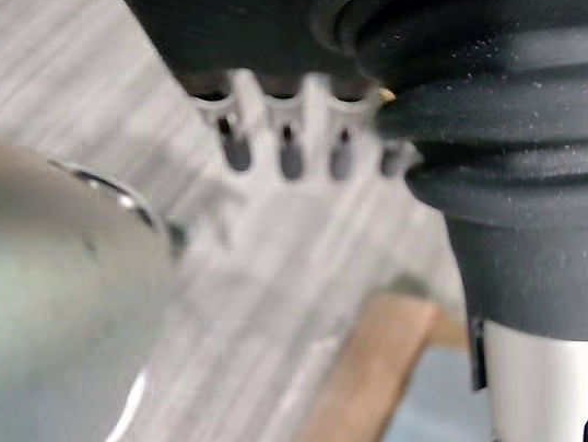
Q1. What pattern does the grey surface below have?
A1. Streaky, like wood grain

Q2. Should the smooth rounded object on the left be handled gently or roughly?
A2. Gently

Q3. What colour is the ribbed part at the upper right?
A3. The ribbed part is black.

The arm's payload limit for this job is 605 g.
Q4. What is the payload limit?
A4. 605 g

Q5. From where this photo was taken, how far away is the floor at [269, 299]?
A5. I'd estimate 22.8 in.

